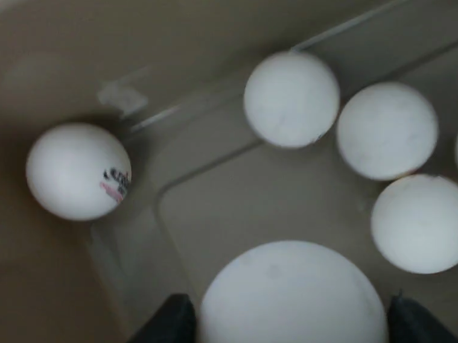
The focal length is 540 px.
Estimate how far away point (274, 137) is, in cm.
23.0
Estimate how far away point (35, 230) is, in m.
0.22
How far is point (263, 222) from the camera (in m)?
0.24
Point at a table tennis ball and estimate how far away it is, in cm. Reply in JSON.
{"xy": [292, 325], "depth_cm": 10.0}
